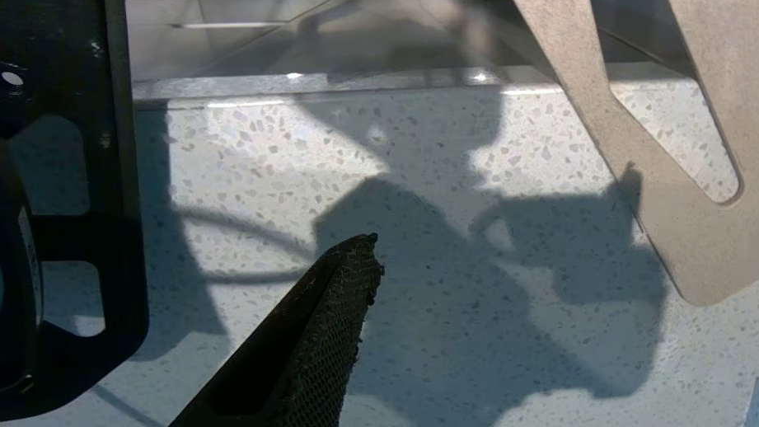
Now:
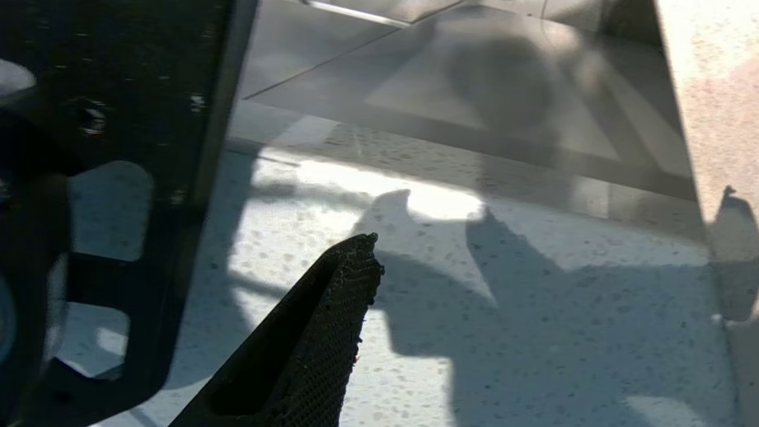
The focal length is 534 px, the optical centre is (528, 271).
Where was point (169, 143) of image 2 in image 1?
[84, 91]
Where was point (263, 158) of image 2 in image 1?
[171, 109]
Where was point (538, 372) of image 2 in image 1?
[465, 240]
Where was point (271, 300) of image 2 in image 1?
[219, 241]
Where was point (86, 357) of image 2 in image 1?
[69, 314]
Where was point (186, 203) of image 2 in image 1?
[114, 145]
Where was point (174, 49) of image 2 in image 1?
[62, 4]
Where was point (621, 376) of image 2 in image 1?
[535, 223]
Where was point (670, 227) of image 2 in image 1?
[530, 79]
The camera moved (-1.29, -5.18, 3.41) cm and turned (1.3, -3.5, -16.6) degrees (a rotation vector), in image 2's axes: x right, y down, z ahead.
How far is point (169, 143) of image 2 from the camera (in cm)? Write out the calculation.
In image 1: (84, 91)
Lens distortion: small
Without the rotation = (84, 91) rotated by (-1.3, 3.5, 16.6) degrees = (203, 3)
Disparity in y = 3 - 143 = -140 px
Pixels from centre = 3 - 271 = -268 px
Depth = (focal length * move down - pixels from centre * move ahead) / disparity = (534 * (-5.18) - (-268) * 3.41) / (-140) = (-2766.12 - (-913.88)) / (-140) = -1852.24 / (-140) = 13.2 cm
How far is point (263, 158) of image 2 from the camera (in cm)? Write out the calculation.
In image 1: (171, 109)
Lens distortion: small
Without the rotation = (171, 109) rotated by (-1.3, 3.5, 16.6) degrees = (275, 41)
Disparity in y = 41 - 158 = -117 px
Pixels from centre = 41 - 271 = -230 px
Depth = (focal length * move down - pixels from centre * move ahead) / disparity = (534 * (-5.18) - (-230) * 3.41) / (-117) = (-2766.12 - (-784.3)) / (-117) = -1981.82 / (-117) = 16.9 cm
